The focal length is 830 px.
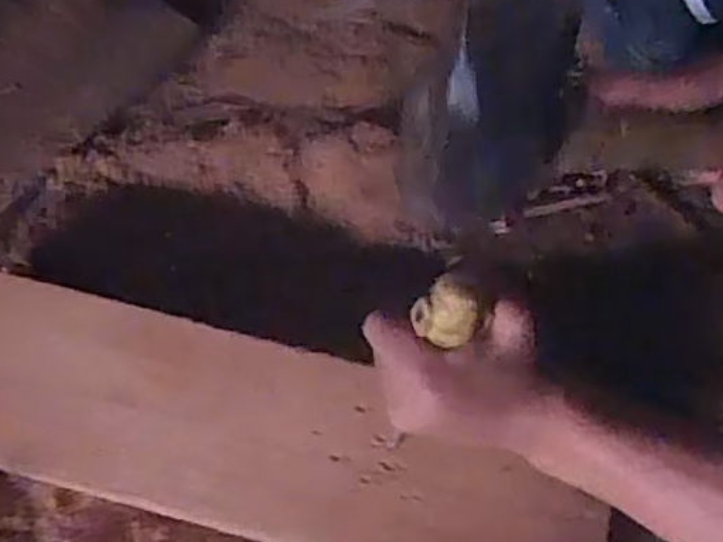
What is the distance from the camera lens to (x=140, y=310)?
0.578 m

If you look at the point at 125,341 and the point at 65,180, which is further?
the point at 65,180

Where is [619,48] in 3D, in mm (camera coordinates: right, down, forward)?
(209, -180, 650)

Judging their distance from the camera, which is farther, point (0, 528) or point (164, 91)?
point (164, 91)

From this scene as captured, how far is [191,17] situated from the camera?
2.436 ft

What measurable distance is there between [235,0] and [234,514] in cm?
46.5

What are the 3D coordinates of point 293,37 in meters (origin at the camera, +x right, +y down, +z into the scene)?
(-0.061, -0.211, 0.740)

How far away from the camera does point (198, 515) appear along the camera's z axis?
523mm

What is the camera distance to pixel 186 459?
1.759ft

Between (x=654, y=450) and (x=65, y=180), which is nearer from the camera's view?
(x=654, y=450)

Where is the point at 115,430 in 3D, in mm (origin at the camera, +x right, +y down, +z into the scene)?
(-159, 103, 553)

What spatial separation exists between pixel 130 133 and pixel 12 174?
100mm

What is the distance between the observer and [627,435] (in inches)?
14.37

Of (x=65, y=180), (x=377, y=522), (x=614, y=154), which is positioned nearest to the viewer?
(x=614, y=154)

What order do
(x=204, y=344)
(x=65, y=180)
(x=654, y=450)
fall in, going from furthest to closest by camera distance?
(x=65, y=180), (x=204, y=344), (x=654, y=450)

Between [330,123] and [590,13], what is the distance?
23.3 centimetres

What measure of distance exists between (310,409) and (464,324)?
0.205 metres

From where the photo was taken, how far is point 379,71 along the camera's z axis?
2.294 ft

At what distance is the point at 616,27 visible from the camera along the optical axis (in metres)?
0.650

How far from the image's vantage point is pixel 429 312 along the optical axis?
35.8 centimetres

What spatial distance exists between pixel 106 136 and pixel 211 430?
0.893 feet

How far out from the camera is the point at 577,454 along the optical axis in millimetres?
382

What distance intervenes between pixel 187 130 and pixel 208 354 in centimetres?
21.7
